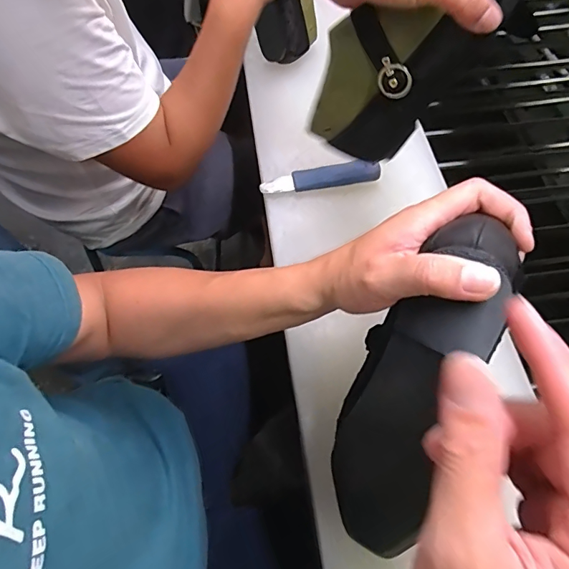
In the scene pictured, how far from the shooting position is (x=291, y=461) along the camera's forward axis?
0.725 metres

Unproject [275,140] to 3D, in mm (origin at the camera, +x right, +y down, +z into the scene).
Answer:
(-16, -217, 593)

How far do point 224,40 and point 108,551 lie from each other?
0.488 metres

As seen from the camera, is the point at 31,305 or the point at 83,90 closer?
the point at 31,305

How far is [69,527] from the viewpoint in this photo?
0.274 m

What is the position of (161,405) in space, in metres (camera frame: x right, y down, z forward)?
(-0.153, 0.139, 0.537)

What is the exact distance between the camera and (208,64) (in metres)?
0.457

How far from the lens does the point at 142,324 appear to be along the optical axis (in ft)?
1.250

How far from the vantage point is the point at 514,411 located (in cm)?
20.6

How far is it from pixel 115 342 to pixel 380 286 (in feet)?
0.815

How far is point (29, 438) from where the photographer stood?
263mm

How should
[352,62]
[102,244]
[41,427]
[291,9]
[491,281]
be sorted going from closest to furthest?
[491,281] < [41,427] < [352,62] < [291,9] < [102,244]

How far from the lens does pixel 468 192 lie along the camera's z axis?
0.285 m

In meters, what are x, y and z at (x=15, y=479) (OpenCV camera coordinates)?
(-0.147, 0.101, 0.240)

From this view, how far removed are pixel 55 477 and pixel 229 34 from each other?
1.494 ft

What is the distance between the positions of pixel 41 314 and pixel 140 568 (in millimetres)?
198

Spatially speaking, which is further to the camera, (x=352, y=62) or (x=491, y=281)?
(x=352, y=62)

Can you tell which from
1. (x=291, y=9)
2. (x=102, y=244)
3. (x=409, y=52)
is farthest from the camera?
(x=102, y=244)

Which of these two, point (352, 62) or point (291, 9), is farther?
point (291, 9)

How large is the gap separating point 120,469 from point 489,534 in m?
0.313

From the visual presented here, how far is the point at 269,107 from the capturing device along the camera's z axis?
60.7 centimetres

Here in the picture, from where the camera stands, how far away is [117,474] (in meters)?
0.377

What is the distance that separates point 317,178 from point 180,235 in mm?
315
